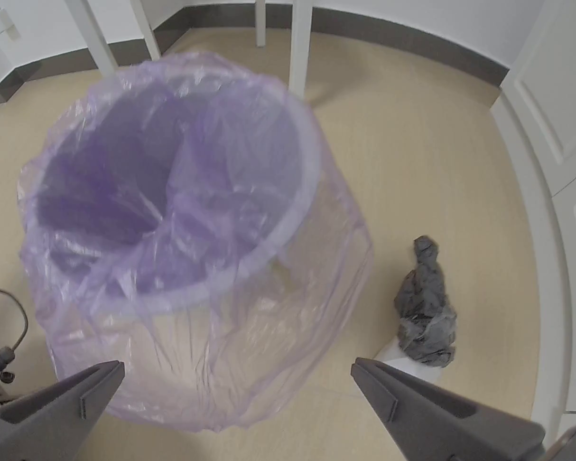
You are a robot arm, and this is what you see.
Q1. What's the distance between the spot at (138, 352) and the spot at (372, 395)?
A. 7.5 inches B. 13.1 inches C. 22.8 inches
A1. B

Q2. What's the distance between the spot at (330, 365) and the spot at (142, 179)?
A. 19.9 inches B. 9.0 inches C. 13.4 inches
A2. C

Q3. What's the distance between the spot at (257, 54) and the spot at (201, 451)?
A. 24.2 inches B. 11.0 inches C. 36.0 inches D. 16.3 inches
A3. C

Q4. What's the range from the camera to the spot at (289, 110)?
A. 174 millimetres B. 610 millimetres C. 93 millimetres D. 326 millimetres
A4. A

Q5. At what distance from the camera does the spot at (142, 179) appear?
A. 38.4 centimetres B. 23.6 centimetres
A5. B

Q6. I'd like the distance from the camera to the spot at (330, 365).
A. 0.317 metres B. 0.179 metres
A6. A

